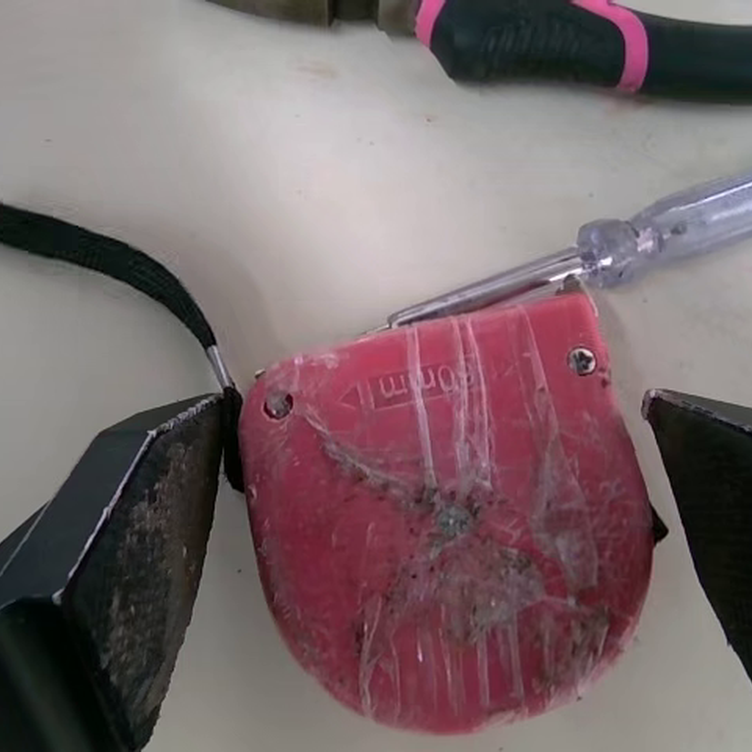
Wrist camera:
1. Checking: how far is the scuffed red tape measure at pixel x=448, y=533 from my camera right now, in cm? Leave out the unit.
8.3
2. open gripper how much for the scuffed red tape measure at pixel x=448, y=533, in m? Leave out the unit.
0.055
